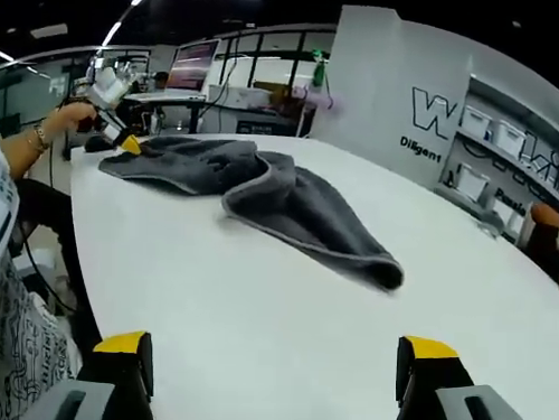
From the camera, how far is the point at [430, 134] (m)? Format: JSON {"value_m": 2.085}
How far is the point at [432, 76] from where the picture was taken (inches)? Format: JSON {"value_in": 74.5}
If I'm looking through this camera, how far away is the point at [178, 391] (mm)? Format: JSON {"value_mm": 103}
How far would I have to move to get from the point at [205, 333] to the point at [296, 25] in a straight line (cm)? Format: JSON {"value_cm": 452.4}
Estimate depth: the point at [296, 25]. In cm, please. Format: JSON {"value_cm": 318.1}
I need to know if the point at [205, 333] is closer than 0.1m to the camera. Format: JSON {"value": false}
